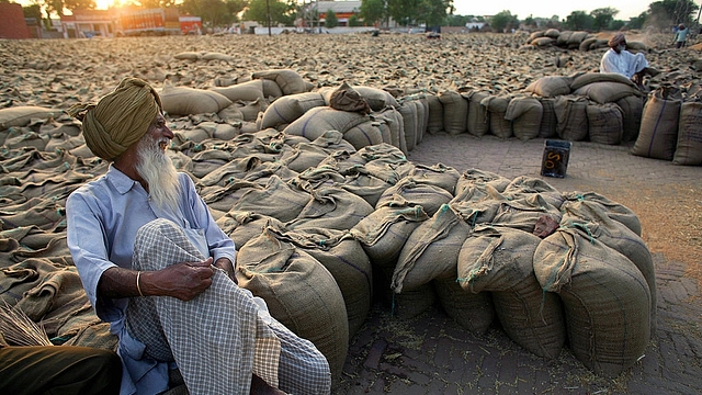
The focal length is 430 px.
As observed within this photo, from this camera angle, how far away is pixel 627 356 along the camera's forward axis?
2162mm

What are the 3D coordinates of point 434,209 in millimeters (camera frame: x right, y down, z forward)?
(545, 75, 2812)

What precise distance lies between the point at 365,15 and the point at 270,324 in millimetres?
62768

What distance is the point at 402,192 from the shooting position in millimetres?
2928

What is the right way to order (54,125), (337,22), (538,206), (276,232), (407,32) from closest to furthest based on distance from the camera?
(276,232) < (538,206) < (54,125) < (407,32) < (337,22)

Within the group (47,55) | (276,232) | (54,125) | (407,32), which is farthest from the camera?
(407,32)

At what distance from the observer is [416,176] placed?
3270mm

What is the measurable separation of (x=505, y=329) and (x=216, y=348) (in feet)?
5.56

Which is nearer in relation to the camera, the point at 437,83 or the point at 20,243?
the point at 20,243

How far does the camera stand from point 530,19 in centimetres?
6688

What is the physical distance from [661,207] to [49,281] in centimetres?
519

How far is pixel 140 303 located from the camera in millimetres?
1506

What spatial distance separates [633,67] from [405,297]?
715 centimetres

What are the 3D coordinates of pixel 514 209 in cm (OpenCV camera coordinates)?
(99, 7, 261)

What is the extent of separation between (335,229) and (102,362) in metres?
1.40

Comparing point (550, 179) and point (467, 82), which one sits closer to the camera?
point (550, 179)

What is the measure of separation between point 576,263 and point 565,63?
13.5m

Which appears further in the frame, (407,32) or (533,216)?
(407,32)

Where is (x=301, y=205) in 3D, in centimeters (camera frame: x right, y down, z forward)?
(-33, 5, 285)

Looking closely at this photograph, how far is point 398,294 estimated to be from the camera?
262cm

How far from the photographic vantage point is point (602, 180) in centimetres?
533

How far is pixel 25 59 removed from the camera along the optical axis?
14297mm

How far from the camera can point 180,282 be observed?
1378 millimetres
